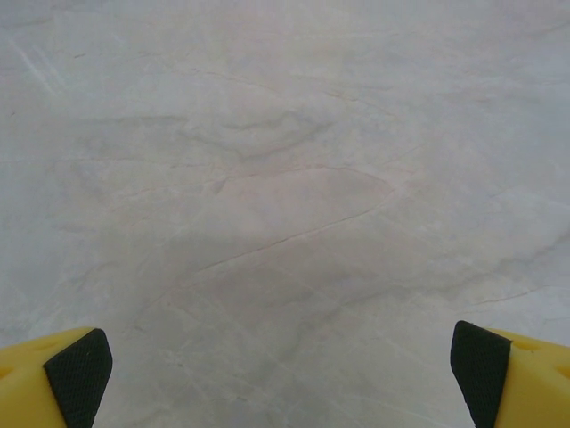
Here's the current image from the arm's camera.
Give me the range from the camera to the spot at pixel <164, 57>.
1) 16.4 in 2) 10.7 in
2)
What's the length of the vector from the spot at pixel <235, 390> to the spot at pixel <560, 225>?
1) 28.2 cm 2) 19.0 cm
2)
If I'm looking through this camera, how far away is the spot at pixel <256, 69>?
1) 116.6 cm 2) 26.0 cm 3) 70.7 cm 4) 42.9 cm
2)
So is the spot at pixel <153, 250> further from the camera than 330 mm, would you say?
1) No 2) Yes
1)
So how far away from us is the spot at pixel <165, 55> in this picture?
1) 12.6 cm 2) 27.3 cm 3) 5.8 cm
2)
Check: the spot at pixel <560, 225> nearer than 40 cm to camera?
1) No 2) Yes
2)
